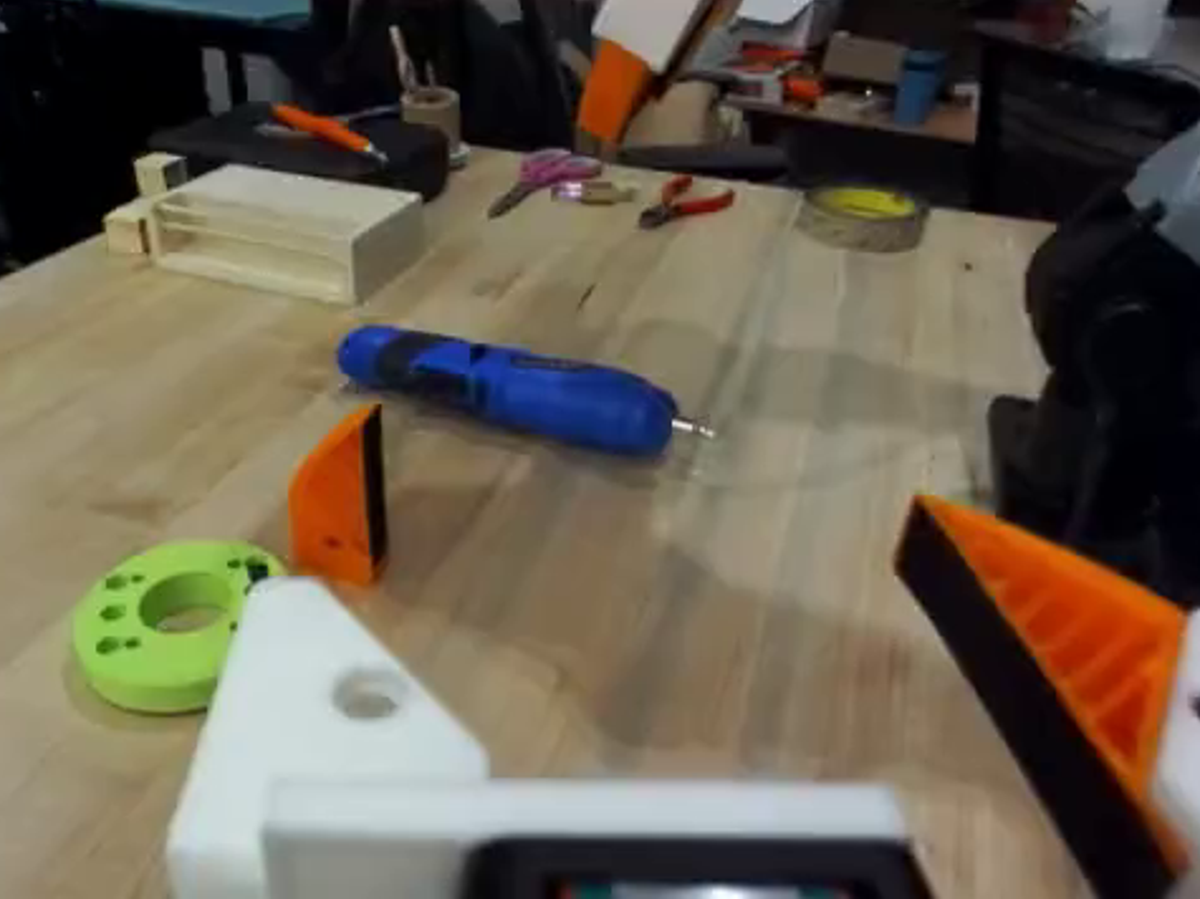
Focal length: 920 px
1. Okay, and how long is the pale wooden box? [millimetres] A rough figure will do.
212 mm
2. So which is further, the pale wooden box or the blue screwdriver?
the pale wooden box
